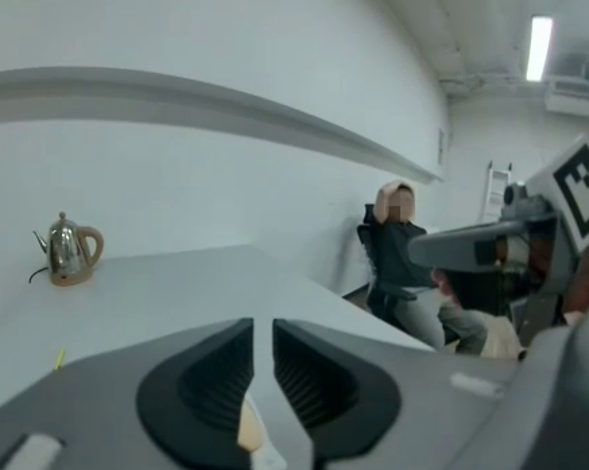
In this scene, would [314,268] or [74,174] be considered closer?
[74,174]

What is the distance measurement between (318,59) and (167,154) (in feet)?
2.806

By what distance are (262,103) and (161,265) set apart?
2.519 ft

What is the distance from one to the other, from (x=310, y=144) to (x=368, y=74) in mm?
684

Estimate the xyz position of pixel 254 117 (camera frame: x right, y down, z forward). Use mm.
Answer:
(-170, -535, 825)

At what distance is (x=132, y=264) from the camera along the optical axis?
1.931ft

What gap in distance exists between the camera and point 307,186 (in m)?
1.167

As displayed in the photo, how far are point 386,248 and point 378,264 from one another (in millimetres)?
106

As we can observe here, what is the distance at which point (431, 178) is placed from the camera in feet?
9.378

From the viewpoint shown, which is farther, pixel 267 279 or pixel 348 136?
pixel 348 136

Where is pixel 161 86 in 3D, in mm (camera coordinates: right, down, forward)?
(-454, -531, 515)

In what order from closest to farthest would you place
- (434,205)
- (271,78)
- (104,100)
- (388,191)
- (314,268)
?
(104,100) < (271,78) < (388,191) < (314,268) < (434,205)

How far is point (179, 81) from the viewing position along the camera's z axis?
501mm

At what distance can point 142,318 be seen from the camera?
1.265 feet

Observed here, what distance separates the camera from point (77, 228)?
402mm

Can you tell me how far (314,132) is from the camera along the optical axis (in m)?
1.093

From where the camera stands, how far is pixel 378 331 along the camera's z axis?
48.7cm

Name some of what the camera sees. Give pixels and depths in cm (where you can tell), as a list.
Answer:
- soap (248, 426)
- kettle (70, 247): 38.7 cm
- dish (266, 462)
